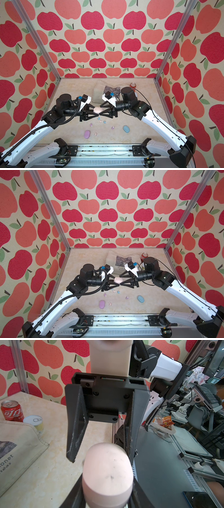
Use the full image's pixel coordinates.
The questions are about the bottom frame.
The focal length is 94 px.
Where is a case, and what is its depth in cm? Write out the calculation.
Position in the image: (107, 471)
Endpoints: (82, 475), (133, 475)
Size in the image = 133 − 82 = 51 px
Physical size ≈ 3.9 cm
Depth = focal length × physical size ÷ size in the image = 94 × 3.9 ÷ 51 = 7.2 cm
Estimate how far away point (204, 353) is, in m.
0.50
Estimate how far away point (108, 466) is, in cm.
7.3
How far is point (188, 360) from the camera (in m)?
0.54
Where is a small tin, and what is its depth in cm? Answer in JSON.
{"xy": [35, 423], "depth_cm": 43.8}
